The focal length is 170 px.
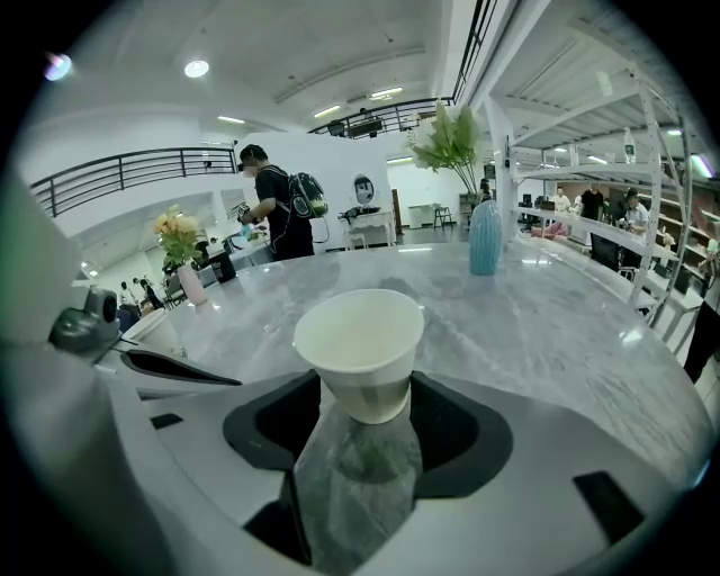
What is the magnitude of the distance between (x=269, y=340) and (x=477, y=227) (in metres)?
0.352

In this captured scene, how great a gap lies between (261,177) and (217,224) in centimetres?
374.5

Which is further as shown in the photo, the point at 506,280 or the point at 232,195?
the point at 232,195

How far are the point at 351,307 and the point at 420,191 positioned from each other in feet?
17.858

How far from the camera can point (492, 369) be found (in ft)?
0.383

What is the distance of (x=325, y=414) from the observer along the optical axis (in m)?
0.112

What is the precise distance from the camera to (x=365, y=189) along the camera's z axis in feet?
10.055

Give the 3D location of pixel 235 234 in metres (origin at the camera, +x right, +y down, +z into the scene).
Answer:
(-2.835, -1.250, 3.127)

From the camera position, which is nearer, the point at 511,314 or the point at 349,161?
the point at 511,314

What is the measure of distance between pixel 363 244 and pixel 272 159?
291.7 centimetres

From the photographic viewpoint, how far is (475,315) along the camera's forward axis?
0.181 metres

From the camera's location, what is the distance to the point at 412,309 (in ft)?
0.326

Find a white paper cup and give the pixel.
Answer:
[358,343]

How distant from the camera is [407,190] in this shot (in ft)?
14.702

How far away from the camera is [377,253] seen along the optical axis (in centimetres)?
48.3

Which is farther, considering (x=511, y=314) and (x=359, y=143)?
(x=359, y=143)

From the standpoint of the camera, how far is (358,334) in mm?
107

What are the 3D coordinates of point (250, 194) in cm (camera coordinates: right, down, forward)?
(-285.5, -243.6, 345.2)
